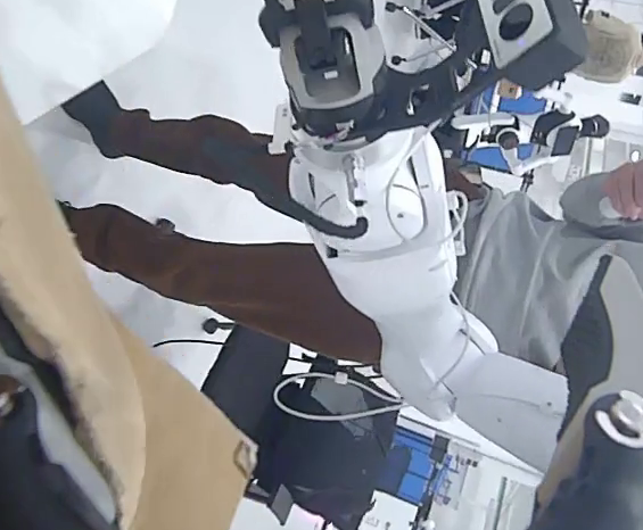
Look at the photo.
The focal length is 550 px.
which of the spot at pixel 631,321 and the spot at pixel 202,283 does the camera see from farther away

spot at pixel 202,283

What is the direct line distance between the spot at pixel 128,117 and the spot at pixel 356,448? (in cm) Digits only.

112.1

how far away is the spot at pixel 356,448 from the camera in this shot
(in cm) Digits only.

164.6

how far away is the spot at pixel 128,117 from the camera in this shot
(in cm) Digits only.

116.4

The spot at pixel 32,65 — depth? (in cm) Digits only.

35.0

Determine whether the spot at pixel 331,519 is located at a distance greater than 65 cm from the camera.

Yep

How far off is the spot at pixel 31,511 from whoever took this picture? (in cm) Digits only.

7.1

